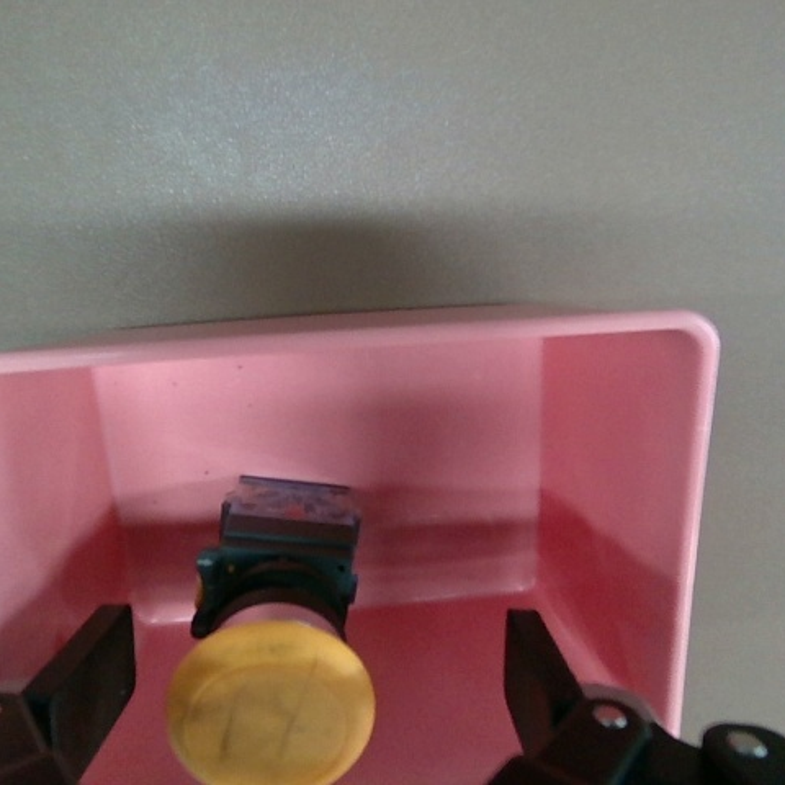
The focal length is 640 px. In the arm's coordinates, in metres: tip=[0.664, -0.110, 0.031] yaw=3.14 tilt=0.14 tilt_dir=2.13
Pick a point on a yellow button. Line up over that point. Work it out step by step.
Yellow button: pixel (270, 699)
Spot straight below the gripper: (325, 625)
Offset right in the picture ≈ -0.011 m
Offset up in the picture ≈ 0.017 m (as if seen from straight overhead; perspective puts the point's pixel below the landing spot)
Picture right, in the arm's axes = (cos(yaw), sin(yaw)) = (cos(3.14), sin(3.14)) = (-1.000, 0.002)
Picture up, in the arm's axes = (-sin(yaw), cos(yaw)) = (-0.002, -1.000)
Move = offset right · picture right + offset up · picture up = -0.011 · (-1.000, 0.002) + 0.017 · (-0.002, -1.000) = (0.011, -0.017) m
Goal = tip + move = (0.664, -0.110) + (0.011, -0.017) = (0.675, -0.127) m
Distance to move = √(0.011² + (-0.017)²) = 0.02025 m
Already lined up (within 0.02 m)? 0.02025 ≥ 0.02, so no
